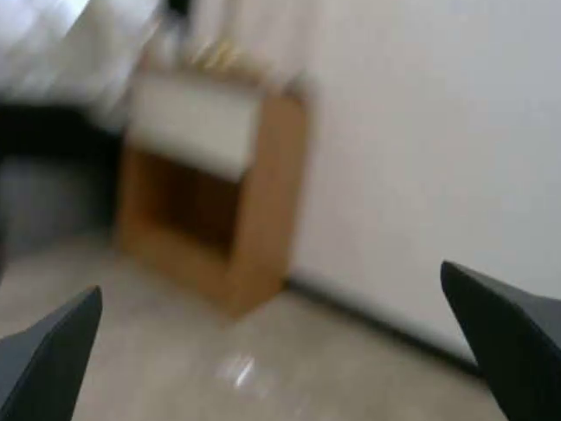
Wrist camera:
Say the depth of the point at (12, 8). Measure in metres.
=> 0.814m
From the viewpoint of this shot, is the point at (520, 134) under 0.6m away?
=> nope
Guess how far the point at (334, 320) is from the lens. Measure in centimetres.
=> 122.4cm
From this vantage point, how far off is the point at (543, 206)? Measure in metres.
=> 1.029m
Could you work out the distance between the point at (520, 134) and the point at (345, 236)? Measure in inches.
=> 17.9in
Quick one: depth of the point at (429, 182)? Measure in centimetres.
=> 113.2cm
